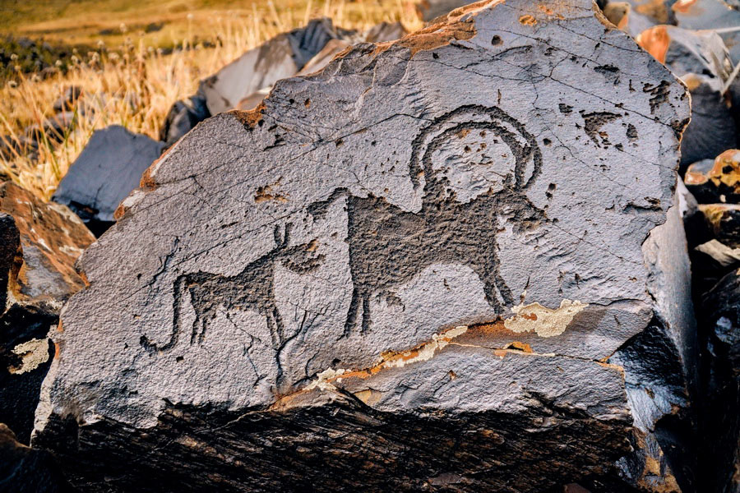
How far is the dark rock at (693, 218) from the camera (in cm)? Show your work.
Edge pixels: (680, 177), (697, 246)
Physical span ≈ 32.3 cm
Span in pixels = √((697 − 680)² + (246 − 177)²) = 71 px
Focal length ≈ 520 px
Depth = focal length × physical span ÷ span in pixels = 520 × 32.3 ÷ 71 = 236.6 cm
